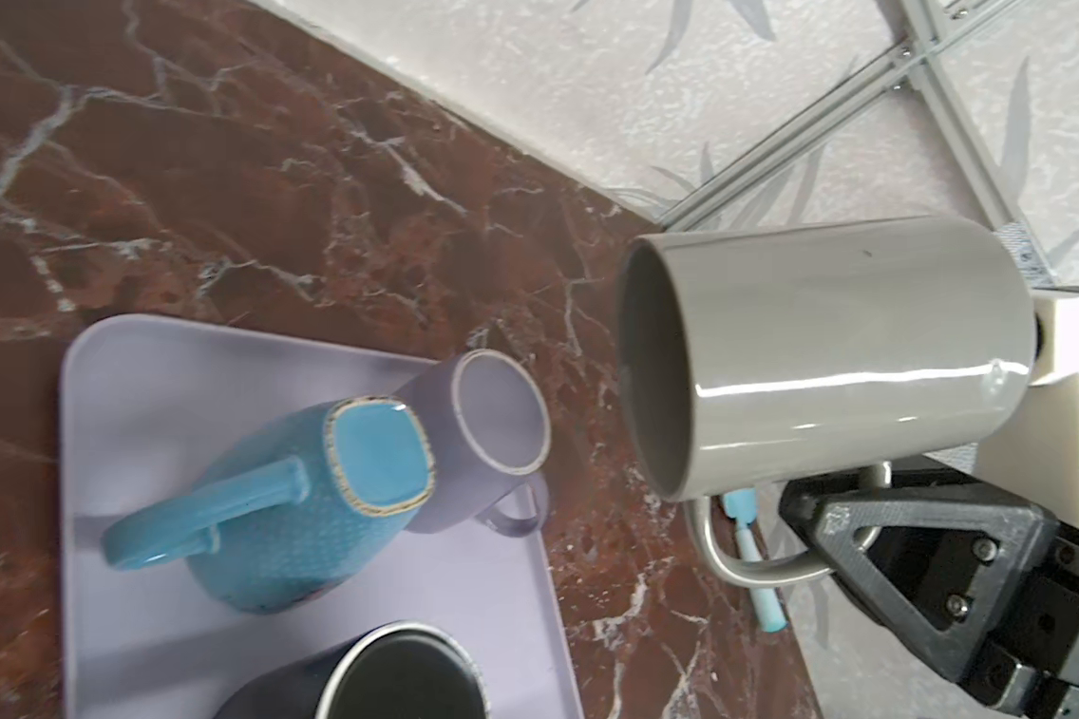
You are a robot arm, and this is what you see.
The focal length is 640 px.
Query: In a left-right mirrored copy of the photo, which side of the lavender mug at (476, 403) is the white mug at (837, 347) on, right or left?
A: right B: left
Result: B
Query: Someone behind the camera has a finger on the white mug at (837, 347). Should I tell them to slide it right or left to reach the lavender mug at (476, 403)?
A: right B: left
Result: B
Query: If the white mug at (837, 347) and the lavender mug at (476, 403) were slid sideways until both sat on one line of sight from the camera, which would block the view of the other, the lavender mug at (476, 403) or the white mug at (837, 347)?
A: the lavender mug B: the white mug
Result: B
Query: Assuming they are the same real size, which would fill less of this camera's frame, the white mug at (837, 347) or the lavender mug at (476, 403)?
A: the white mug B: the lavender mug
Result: B
